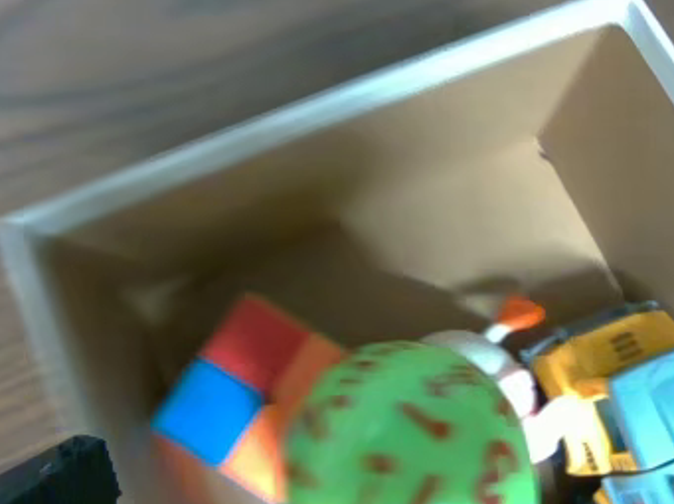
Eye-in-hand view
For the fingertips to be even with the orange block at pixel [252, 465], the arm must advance 7 centimeters.
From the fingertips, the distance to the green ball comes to 5 centimeters.
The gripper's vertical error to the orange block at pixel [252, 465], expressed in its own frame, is 7 centimeters down.
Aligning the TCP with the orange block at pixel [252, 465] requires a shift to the left.
